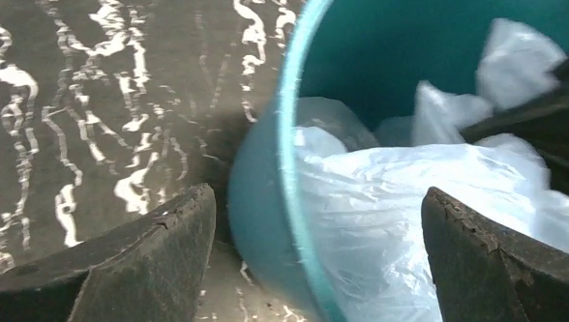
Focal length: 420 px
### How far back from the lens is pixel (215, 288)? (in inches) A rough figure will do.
About 15 in.

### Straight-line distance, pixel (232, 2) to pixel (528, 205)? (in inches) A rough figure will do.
About 14 in.

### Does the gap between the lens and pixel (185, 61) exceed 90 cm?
No.

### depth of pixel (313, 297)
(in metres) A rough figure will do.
About 0.15 m.

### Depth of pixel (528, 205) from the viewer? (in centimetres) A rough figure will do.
About 20 cm.

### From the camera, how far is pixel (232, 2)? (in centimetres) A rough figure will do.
About 45 cm.

